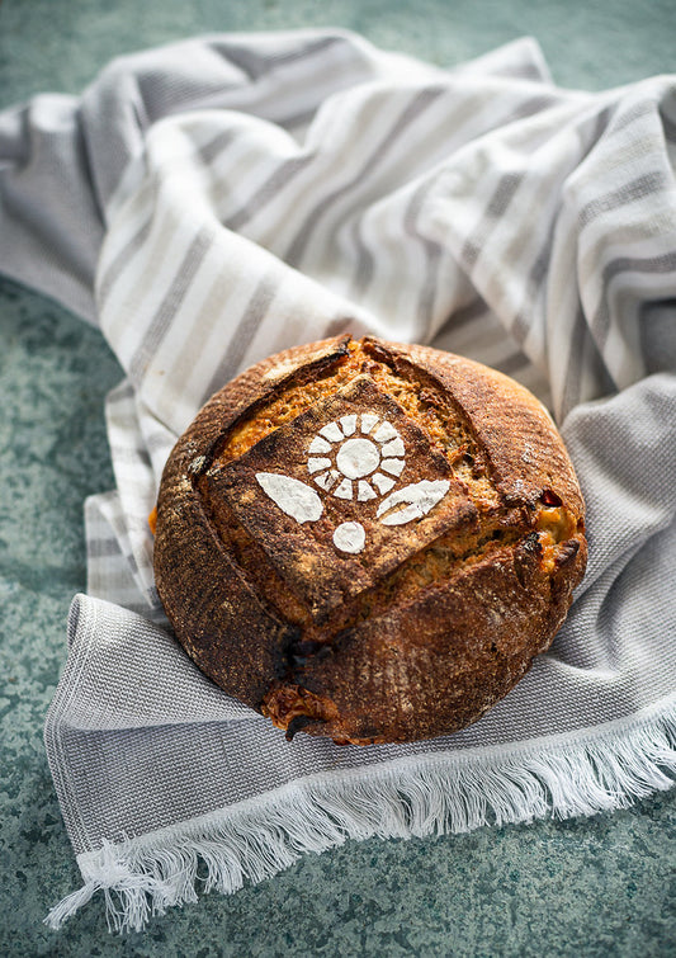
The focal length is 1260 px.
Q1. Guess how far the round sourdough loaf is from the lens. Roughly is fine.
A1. approx. 62 centimeters

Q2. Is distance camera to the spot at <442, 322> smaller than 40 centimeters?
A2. no

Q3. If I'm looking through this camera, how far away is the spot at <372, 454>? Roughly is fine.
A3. approx. 64 centimeters

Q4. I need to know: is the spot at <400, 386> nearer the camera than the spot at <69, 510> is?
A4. yes

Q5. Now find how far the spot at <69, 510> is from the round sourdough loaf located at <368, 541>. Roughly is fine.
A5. approx. 25 centimeters

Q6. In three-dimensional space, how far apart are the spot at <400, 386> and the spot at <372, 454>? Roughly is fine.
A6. approx. 6 centimeters

